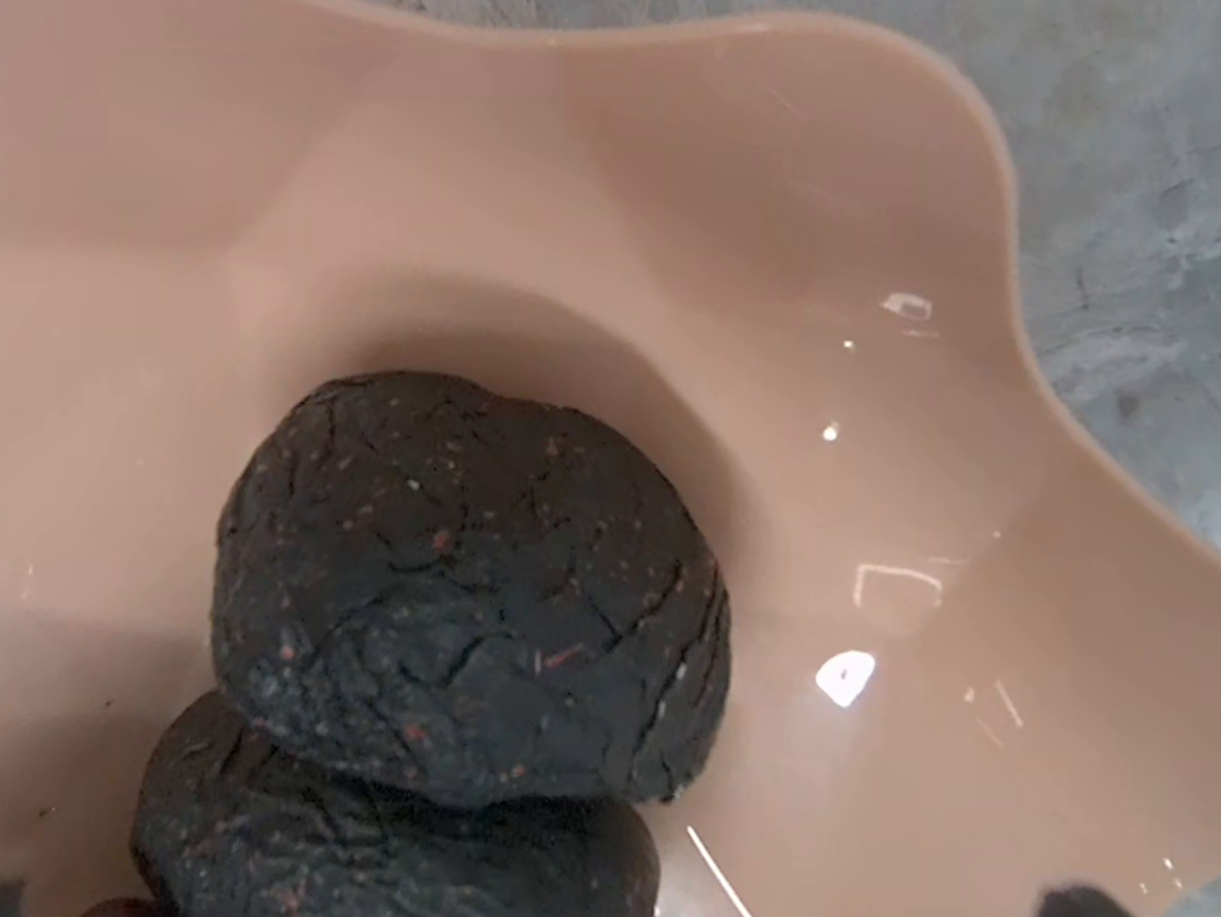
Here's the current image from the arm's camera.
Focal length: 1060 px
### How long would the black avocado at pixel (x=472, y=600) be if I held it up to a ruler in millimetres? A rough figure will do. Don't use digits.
Seventy-seven millimetres

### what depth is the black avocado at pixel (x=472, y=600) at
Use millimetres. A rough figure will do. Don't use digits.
One hundred thirty-five millimetres

